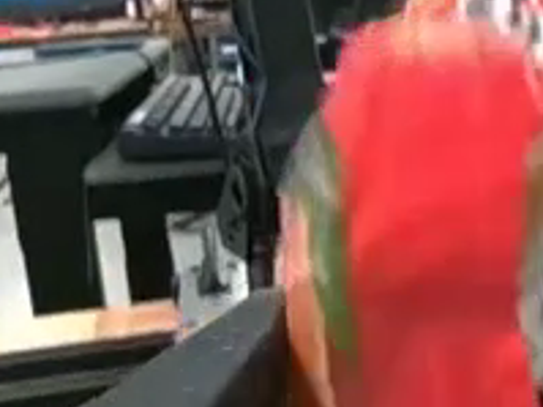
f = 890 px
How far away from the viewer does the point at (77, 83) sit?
around 99.8 cm
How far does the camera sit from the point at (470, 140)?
around 7.6 cm
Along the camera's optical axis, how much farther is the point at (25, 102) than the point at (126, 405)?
around 85.0 cm
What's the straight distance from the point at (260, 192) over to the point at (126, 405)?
around 43.7 cm
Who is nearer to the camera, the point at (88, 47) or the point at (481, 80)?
the point at (481, 80)
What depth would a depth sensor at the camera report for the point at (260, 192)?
around 51.2 cm
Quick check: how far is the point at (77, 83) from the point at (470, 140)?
around 95.7 cm
